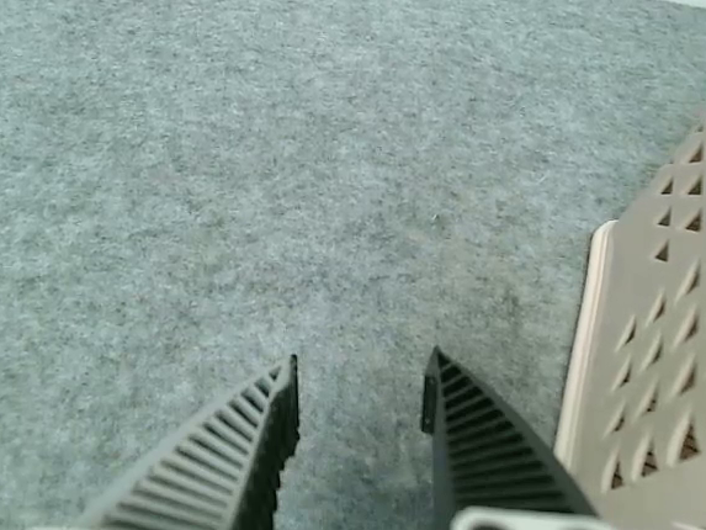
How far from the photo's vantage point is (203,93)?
0.23 metres

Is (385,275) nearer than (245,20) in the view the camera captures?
Yes

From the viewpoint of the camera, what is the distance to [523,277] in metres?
0.21

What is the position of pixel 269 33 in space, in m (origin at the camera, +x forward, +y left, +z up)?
(0.253, 0.038, 0.104)

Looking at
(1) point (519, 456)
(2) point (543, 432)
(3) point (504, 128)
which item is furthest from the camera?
(3) point (504, 128)

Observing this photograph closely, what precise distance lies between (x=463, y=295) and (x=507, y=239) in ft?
0.10

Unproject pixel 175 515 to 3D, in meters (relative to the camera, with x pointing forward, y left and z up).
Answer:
(0.077, 0.025, -0.035)

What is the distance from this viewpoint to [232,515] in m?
0.08

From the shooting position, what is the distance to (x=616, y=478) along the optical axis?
152 mm

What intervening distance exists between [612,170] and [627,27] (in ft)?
0.34

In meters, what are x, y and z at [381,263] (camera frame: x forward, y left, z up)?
(0.203, -0.010, 0.001)

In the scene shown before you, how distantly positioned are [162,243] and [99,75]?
0.08 metres

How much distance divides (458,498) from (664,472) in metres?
0.07

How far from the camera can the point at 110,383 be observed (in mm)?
167

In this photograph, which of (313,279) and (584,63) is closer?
(313,279)

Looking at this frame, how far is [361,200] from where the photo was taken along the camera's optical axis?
215mm

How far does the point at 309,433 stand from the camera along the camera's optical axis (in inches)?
6.73

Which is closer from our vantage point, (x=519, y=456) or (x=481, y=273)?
(x=519, y=456)

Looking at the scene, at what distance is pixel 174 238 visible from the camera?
19.3 centimetres

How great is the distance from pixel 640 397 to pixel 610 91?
172 mm

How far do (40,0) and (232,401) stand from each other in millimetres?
224

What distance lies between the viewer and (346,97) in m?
0.24

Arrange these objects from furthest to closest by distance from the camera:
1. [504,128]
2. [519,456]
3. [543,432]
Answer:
[504,128] > [543,432] > [519,456]
